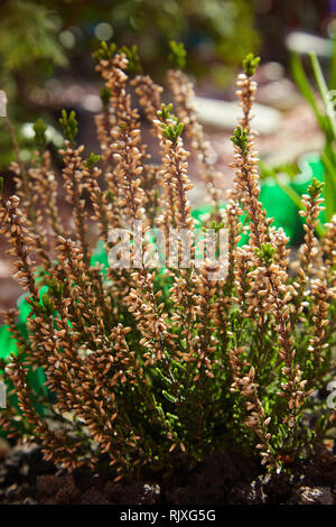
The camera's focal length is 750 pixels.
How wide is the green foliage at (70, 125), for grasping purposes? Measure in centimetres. 0.9cm or so.
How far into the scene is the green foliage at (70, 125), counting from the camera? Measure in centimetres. 44.4cm from the camera.
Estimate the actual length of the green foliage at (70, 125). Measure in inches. I'd say 0.7in.
